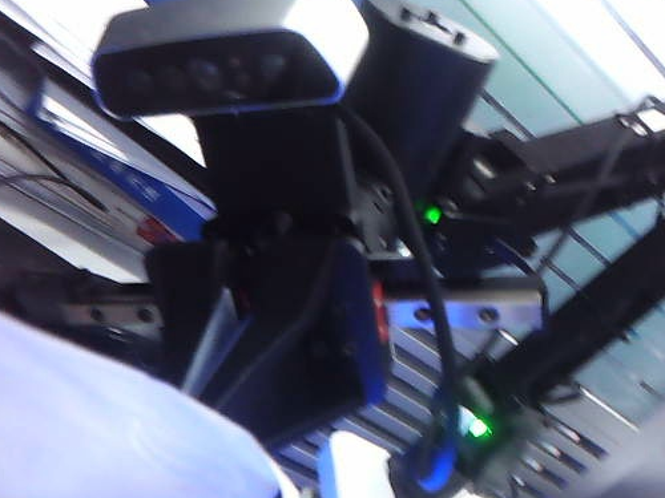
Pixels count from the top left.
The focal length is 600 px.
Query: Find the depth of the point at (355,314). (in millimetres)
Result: Approx. 182 mm.
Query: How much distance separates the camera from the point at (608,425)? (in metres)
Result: Approx. 1.126 m.
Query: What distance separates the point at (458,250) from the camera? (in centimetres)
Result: Approx. 29.1 cm.
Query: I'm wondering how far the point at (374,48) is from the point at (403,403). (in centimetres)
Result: Approx. 88.8 cm.
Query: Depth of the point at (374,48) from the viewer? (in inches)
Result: Approx. 9.3 in.
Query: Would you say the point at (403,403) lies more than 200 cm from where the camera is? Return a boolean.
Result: False
